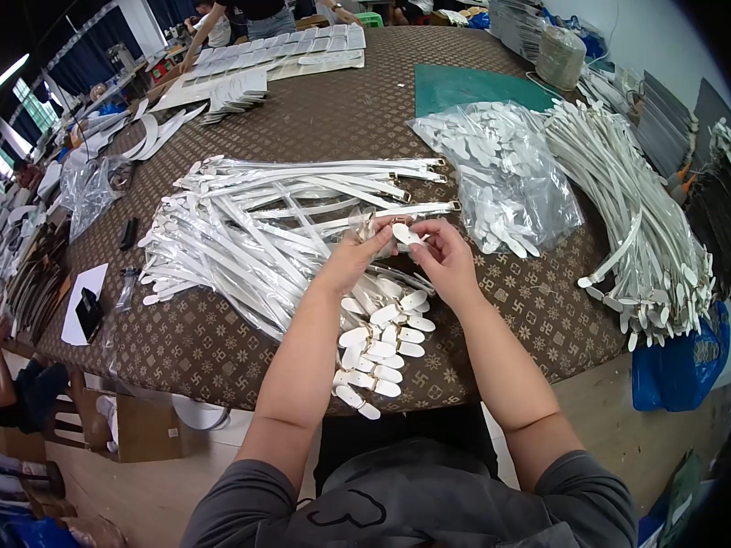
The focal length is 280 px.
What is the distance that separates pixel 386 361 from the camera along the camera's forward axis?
382 mm

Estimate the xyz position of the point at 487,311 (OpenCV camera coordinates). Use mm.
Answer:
(158, 48, 335)

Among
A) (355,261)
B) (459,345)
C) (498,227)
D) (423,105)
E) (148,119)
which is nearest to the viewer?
(355,261)

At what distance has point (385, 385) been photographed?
374mm

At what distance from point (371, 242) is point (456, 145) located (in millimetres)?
386

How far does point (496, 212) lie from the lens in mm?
475

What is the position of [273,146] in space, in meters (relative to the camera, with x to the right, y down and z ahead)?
(-0.233, -0.333, 0.651)

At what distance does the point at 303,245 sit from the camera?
481 mm

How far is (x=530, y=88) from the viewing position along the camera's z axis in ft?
2.331

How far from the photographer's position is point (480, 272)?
0.454 m

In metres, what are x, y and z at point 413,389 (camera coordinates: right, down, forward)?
(0.071, 0.166, 0.379)

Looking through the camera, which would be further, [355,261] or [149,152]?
[149,152]

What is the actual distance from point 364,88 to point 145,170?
33.15 inches

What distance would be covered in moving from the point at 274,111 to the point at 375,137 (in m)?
0.371

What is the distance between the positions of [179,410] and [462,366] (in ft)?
4.383

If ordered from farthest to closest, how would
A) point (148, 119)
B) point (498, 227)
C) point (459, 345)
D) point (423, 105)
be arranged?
point (148, 119) → point (423, 105) → point (498, 227) → point (459, 345)

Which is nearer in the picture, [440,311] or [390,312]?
[390,312]

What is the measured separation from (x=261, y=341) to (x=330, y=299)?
0.531ft

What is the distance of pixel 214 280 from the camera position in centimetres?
45.1

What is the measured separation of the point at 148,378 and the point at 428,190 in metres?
0.669

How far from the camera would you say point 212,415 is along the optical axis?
999mm

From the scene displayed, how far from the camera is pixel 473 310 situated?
0.335m

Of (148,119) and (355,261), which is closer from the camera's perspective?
(355,261)
